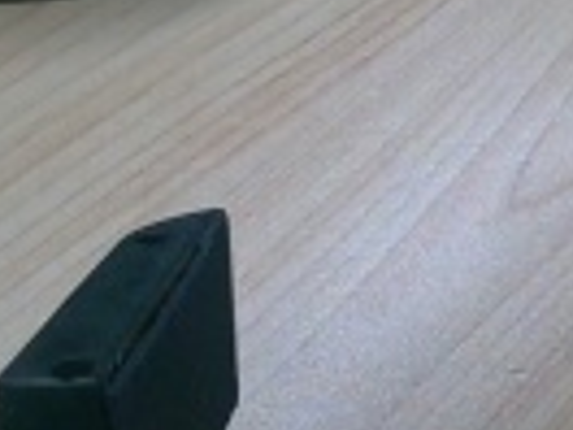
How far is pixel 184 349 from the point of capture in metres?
0.087

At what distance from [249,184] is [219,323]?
3.21 inches

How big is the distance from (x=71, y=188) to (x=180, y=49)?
0.040m

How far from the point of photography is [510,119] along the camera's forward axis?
181 mm

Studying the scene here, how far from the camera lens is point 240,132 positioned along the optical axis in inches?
7.31

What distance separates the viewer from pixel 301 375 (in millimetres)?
152

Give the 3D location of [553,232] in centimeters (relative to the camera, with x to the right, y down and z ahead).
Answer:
(4.8, 0.3, 16.4)

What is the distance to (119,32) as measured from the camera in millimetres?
206

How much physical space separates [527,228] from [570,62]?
0.044m

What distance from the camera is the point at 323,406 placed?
0.148 meters

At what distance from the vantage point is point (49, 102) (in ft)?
0.641

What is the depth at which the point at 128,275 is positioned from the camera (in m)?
0.089

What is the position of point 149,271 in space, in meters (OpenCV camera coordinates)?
(-0.012, 0.005, 0.089)

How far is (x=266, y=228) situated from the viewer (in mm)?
171

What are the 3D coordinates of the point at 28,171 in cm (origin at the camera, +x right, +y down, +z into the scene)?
(-4.7, -0.8, 18.4)
